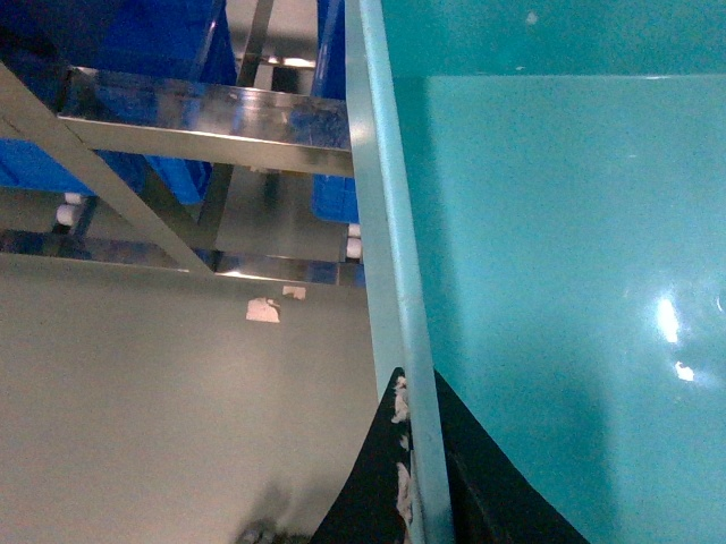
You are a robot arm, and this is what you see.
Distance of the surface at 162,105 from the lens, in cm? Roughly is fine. 28 cm
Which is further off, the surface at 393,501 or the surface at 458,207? The surface at 458,207
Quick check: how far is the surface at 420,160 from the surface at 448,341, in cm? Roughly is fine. 7 cm
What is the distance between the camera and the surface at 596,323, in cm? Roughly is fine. 18 cm
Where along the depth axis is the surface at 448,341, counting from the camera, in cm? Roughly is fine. 17 cm
